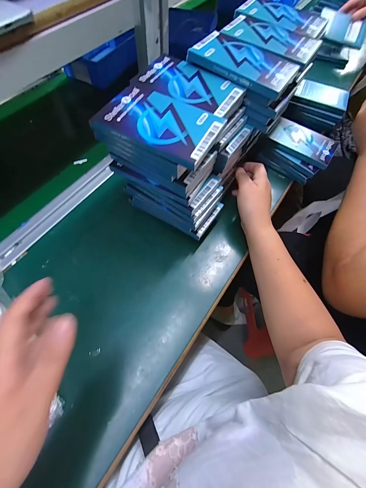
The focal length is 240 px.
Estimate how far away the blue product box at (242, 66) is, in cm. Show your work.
Edge pixels: (196, 43), (289, 85)
Physical size ~ 13.6 cm
Apparent size = sqrt((289 - 196)**2 + (85 - 43)**2) = 102 px
Depth = focal length * physical size / apparent size = 240 * 13.6 / 102 = 32.0 cm
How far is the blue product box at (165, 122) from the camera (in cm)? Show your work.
Edge pixels: (100, 110), (216, 141)
Physical size ~ 14.1 cm
Apparent size = sqrt((216 - 100)**2 + (141 - 110)**2) = 120 px
Depth = focal length * physical size / apparent size = 240 * 14.1 / 120 = 28.2 cm
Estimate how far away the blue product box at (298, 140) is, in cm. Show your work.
Edge pixels: (274, 128), (332, 157)
Physical size ~ 12.6 cm
Apparent size = sqrt((332 - 274)**2 + (157 - 128)**2) = 65 px
Depth = focal length * physical size / apparent size = 240 * 12.6 / 65 = 46.5 cm
